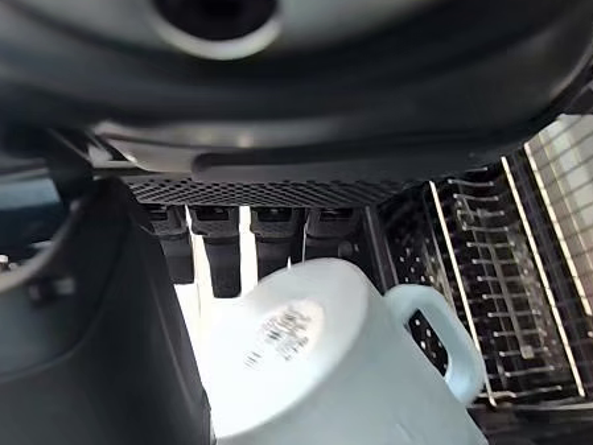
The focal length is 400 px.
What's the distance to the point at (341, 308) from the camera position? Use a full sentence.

The distance from the camera to the point at (341, 308) is 4.5 in.

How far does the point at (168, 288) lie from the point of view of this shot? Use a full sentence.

Measured from the camera, the point at (168, 288) is 2.8 in away.

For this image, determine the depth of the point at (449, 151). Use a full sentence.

The camera depth at the point at (449, 151) is 2.6 in.

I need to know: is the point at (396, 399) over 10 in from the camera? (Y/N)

N

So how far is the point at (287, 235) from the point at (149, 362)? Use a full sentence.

In the real scene, the point at (287, 235) and the point at (149, 362) are separated by 3.5 in, point to point.

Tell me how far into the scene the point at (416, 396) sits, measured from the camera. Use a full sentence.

The point at (416, 396) has a depth from the camera of 4.7 in.

